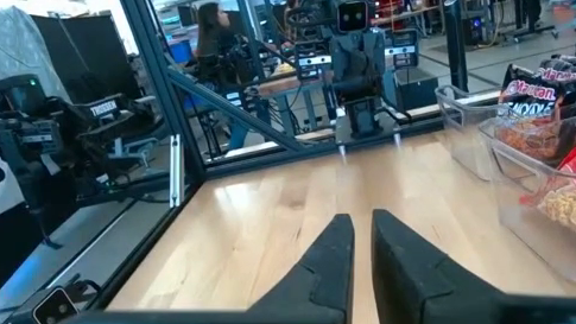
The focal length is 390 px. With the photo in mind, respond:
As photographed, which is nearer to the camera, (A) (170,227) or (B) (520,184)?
(B) (520,184)

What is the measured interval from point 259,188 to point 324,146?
160mm

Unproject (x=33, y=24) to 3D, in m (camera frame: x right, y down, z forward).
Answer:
(-1.861, -1.012, 2.969)

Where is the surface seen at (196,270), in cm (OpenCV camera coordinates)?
(-11.4, 13.5, 48.8)

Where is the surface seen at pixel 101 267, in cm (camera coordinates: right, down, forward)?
(-26.5, 15.1, 56.3)

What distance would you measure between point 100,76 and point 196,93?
10.083 ft

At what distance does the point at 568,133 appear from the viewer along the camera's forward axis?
0.427m

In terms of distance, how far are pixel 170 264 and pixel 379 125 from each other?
0.462 metres

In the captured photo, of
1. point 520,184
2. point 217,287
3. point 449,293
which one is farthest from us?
point 217,287

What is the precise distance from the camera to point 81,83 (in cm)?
322.1

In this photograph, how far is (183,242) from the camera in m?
0.571

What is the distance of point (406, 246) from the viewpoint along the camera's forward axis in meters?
0.081

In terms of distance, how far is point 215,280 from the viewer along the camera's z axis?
454 mm

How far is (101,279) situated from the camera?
52.9cm

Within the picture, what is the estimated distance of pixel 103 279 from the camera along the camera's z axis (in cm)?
52.7

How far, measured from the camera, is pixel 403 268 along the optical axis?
0.072m

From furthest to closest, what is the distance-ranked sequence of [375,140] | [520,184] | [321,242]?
[375,140], [520,184], [321,242]

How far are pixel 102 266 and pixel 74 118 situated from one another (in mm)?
381

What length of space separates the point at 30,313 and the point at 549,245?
0.512 m

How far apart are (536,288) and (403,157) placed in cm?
35.8

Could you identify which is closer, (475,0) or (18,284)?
(18,284)

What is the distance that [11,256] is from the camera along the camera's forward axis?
2.405m

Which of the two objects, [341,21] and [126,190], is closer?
[341,21]
